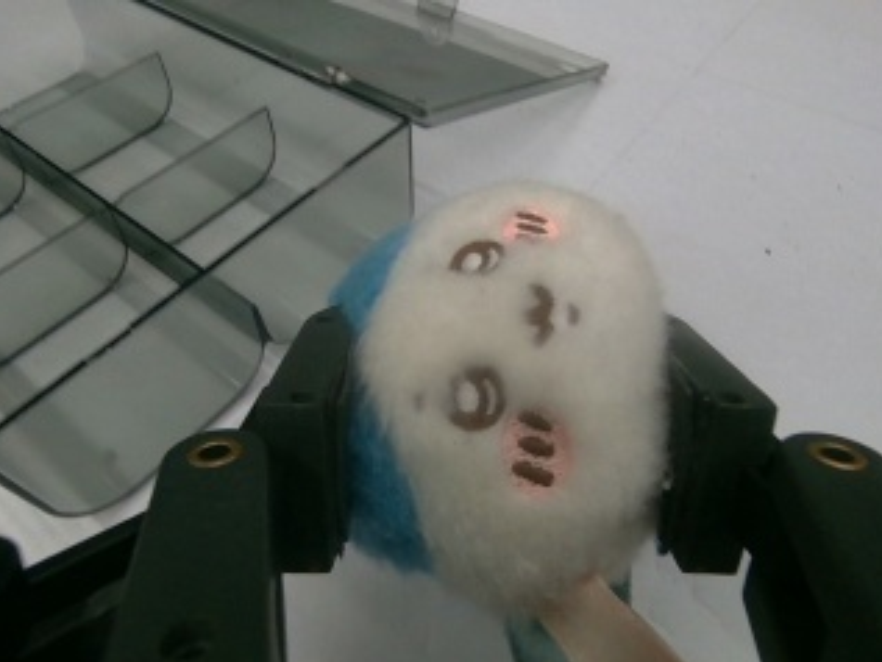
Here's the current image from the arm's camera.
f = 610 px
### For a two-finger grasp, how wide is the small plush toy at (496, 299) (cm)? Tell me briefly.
The span of the small plush toy at (496, 299) from edge to edge is 4.2 centimetres.

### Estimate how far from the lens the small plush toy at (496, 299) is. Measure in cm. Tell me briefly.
The small plush toy at (496, 299) has a depth from the camera of 8.3 centimetres.

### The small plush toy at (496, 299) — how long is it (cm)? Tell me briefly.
The real-world length of the small plush toy at (496, 299) comes to approximately 6.2 centimetres.

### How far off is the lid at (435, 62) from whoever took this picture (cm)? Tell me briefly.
From where the picture was taken, the lid at (435, 62) is about 26.0 centimetres away.

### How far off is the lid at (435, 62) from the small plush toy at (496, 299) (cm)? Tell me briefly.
The small plush toy at (496, 299) and the lid at (435, 62) are 20.9 centimetres apart.

